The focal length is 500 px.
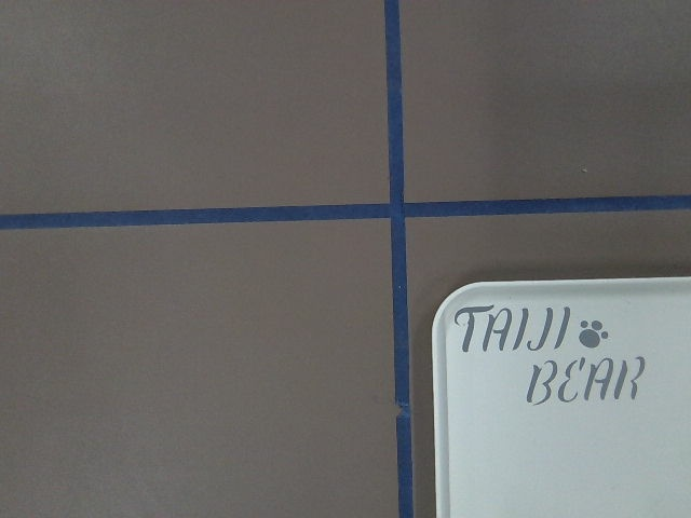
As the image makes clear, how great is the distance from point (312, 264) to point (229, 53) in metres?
0.154

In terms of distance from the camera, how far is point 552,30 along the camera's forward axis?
1.110ft

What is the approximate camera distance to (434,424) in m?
0.343

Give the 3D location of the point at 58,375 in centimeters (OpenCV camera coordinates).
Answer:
(-19.8, 7.8, 34.6)

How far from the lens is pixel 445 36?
33.9cm

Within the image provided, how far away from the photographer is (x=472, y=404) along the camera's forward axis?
0.342 meters

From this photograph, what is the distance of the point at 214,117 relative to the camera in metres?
0.340

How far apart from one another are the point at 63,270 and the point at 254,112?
0.557 feet

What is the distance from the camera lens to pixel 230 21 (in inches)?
13.33

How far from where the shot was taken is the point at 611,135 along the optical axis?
0.340 metres

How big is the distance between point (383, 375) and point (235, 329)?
10.6cm

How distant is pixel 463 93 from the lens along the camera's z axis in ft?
1.114

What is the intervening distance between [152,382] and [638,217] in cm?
35.1

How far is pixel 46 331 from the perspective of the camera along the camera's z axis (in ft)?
1.132

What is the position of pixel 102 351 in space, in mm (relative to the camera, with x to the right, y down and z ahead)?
(-168, 62, 345)

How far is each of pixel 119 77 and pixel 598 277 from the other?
0.353 metres

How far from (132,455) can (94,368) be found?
0.216 ft

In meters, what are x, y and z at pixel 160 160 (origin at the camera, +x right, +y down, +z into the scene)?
(-0.126, -0.069, 0.341)
